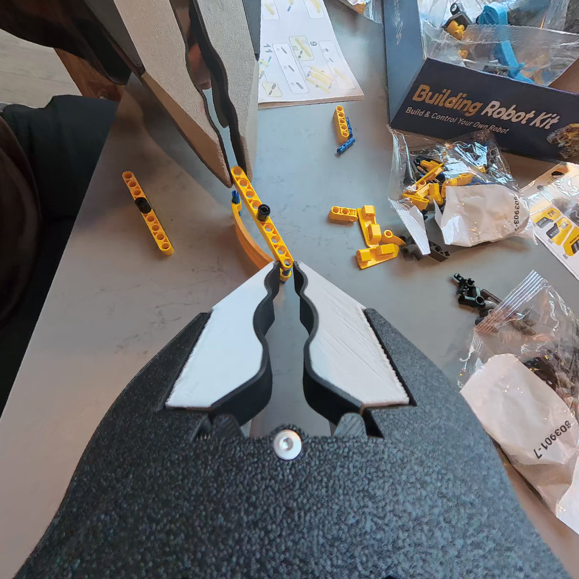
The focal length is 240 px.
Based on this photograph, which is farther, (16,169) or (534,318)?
(16,169)

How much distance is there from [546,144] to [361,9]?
0.259 metres

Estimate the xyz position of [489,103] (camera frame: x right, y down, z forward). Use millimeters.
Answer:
(180, -167, 219)

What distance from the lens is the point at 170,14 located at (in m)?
0.119

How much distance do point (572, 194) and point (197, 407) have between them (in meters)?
0.401

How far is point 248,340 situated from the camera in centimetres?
8.3

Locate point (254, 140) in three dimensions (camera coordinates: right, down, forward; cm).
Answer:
(-2.2, -9.3, 15.2)

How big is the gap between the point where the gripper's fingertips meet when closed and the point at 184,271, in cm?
7.5

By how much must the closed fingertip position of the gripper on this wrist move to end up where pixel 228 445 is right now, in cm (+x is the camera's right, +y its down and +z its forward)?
(-1.3, 4.7, -10.1)

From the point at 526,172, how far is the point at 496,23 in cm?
14.6

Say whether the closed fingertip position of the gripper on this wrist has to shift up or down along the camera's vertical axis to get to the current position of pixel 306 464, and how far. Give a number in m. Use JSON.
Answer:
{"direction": "down", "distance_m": 0.049}

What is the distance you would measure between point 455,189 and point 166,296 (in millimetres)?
224

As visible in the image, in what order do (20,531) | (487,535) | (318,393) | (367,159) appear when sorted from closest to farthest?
(487,535), (318,393), (20,531), (367,159)

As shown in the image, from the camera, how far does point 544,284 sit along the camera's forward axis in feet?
0.594

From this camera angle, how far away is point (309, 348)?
8.0 cm

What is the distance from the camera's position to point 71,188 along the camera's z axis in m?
0.282

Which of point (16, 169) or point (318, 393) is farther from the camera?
point (16, 169)

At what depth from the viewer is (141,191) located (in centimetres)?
17.5

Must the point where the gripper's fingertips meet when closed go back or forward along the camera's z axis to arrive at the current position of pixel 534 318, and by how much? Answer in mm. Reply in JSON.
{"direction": "forward", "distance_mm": 29}

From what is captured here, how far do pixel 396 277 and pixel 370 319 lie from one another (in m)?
0.117

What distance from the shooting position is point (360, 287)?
18.6cm

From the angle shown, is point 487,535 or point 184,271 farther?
point 184,271

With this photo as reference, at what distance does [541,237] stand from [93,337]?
378 millimetres

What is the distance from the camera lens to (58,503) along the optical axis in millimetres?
121

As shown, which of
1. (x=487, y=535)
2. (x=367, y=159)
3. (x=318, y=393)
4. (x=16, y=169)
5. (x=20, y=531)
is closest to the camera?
(x=487, y=535)

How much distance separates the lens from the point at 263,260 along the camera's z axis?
0.162 metres

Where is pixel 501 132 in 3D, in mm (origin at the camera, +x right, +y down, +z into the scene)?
(210, -156, 242)
